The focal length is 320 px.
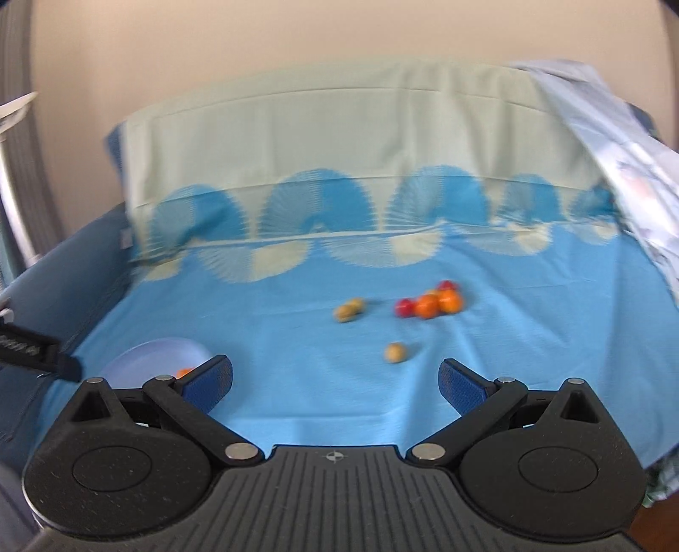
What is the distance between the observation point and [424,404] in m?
0.33

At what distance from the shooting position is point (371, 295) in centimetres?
52.6

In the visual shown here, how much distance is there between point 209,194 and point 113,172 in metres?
0.46

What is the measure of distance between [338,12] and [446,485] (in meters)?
0.90

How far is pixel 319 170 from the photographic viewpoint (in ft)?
2.21

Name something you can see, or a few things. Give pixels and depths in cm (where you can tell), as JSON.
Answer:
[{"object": "single yellow fruit", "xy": [395, 352], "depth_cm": 38.8}, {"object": "crumpled light cloth", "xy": [615, 148]}]

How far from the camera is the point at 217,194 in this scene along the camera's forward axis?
26.21 inches

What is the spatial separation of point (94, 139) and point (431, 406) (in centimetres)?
112.4

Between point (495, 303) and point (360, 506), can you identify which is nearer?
point (360, 506)

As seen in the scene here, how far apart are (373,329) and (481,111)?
595mm

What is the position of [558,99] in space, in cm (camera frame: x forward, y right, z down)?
(58.8, 60.0, -50.0)

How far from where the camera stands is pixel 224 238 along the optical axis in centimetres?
70.2

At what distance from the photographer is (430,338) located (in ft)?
1.38

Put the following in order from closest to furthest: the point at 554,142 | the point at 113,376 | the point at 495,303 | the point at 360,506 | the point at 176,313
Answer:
the point at 360,506 < the point at 113,376 < the point at 495,303 < the point at 176,313 < the point at 554,142

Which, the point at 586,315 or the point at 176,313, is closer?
the point at 586,315

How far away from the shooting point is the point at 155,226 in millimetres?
655

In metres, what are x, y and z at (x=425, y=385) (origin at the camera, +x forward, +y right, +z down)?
(0.348, 0.104, 0.117)

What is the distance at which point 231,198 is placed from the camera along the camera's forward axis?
2.210 ft
